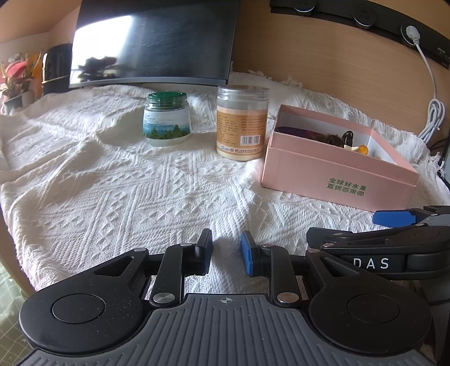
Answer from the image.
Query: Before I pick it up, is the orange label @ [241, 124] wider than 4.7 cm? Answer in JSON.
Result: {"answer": true}
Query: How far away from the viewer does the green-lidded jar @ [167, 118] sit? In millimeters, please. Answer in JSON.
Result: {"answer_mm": 292}
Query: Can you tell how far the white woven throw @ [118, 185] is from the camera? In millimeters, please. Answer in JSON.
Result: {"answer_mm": 220}
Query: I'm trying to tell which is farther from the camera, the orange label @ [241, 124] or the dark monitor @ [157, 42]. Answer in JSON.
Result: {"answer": "dark monitor"}
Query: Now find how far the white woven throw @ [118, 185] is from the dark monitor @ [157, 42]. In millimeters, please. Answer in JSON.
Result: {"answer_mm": 417}
